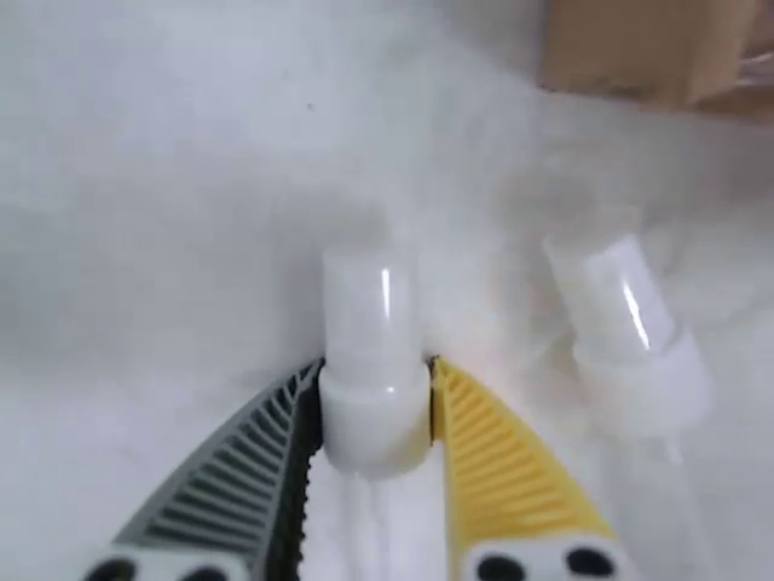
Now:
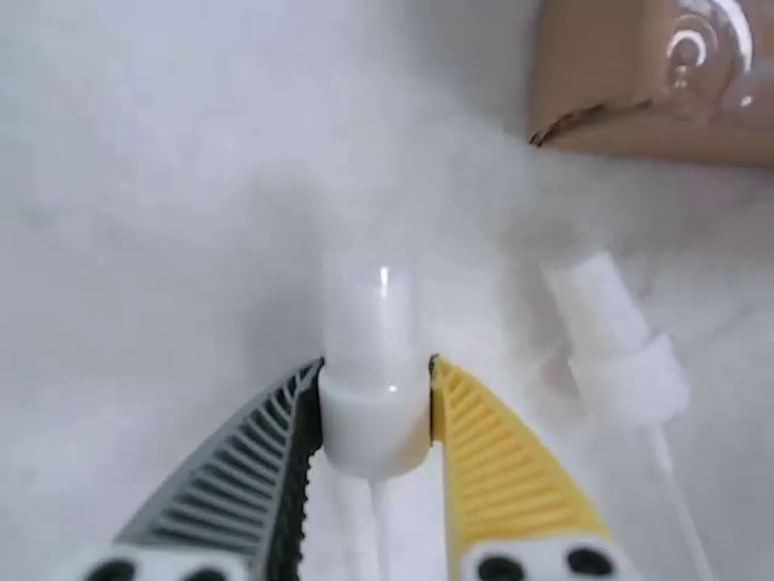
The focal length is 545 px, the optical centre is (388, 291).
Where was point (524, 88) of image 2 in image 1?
[534, 11]
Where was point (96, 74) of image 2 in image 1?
out of view
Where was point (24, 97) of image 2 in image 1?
out of view
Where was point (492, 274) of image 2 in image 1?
[488, 251]
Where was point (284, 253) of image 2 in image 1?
[237, 235]
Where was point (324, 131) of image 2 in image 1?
[274, 78]
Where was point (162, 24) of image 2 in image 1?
out of view
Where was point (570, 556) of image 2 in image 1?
on the gripper
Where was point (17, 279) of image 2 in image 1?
out of view
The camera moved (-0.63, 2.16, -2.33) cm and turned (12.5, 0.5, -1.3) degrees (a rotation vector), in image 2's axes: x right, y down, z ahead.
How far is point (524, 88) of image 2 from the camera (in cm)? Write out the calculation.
In image 1: (534, 11)
Lens distortion: small
Without the rotation = (534, 11) rotated by (-12.5, -0.5, 1.3) degrees = (522, 151)
Parallax in y = 151 - 88 = 63 px
Pixels from centre = 151 - 291 = -140 px
Depth = (focal length × move down - pixels from centre × move ahead) / parallax = (545 × 2.16 - (-140) × (-2.33)) / 63 = (1177.2 - 326.2) / 63 = 851 / 63 = 13.5 cm
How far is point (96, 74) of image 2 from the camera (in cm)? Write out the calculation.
In image 1: out of view, so can't triangulate
Depth by eye ≈ 12.9 cm
